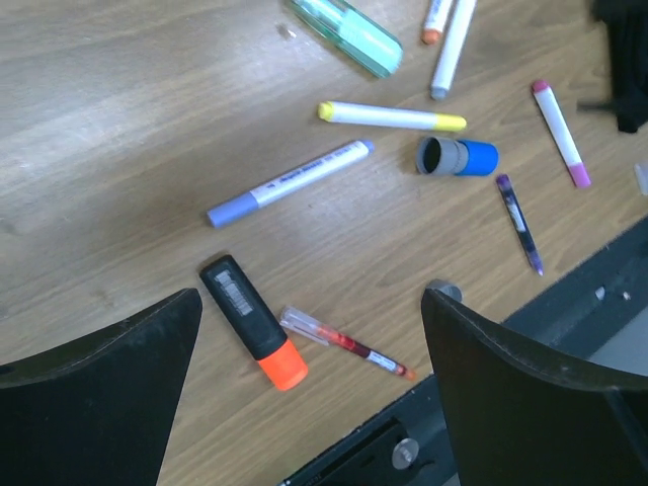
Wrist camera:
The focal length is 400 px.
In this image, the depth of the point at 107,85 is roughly 21.4 cm.
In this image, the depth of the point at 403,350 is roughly 34.6 cm.
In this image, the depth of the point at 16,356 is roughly 22.2 cm.
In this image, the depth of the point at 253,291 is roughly 26.4 cm.
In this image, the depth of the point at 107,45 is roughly 21.1 cm.
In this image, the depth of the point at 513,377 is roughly 7.8 cm.
